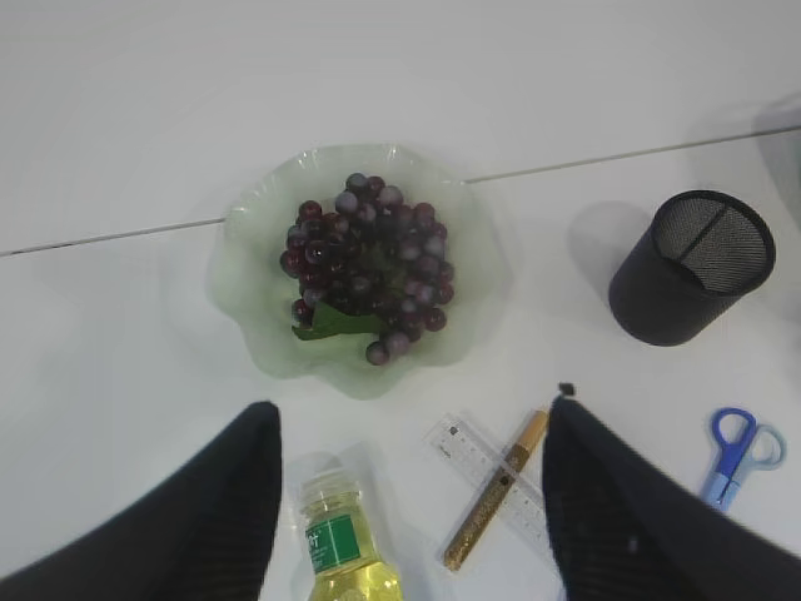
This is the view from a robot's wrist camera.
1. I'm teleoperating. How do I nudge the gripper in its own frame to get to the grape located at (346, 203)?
The fingertips will meet the grape located at (346, 203) after a gripper-frame move of 4.8 centimeters to the left, 4.3 centimeters down and 36.4 centimeters forward.
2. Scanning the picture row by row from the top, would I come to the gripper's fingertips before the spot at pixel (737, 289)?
No.
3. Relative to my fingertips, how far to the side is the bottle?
Roughly 3.4 centimeters to the left.
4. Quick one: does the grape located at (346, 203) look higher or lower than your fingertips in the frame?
The grape located at (346, 203) is higher in the frame.
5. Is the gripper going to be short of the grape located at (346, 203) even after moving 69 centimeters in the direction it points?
No
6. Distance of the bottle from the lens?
That's 38.1 centimeters.
